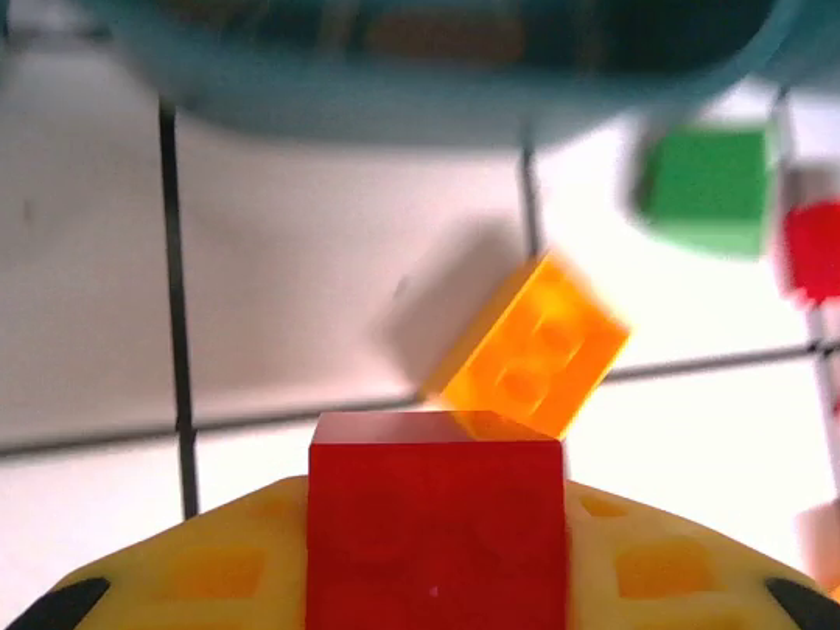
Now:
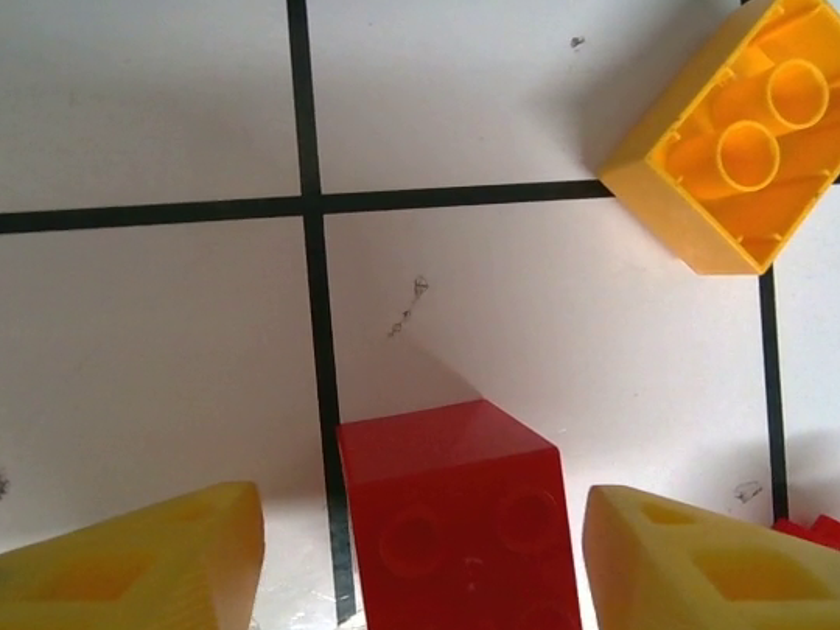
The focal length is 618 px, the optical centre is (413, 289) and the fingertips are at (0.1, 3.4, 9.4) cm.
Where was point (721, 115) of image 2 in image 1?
[507, 346]
